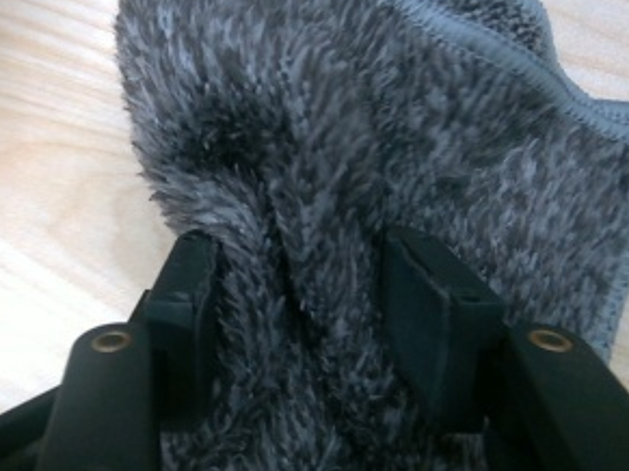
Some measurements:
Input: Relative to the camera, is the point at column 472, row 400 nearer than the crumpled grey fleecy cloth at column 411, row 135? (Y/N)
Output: Y
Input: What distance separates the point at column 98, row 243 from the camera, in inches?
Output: 5.3 in
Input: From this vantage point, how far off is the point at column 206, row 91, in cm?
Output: 8.8 cm
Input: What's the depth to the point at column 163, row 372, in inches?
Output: 2.8 in
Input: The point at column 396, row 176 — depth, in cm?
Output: 10.9 cm
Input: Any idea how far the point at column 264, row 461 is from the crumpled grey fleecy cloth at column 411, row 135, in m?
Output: 0.077 m
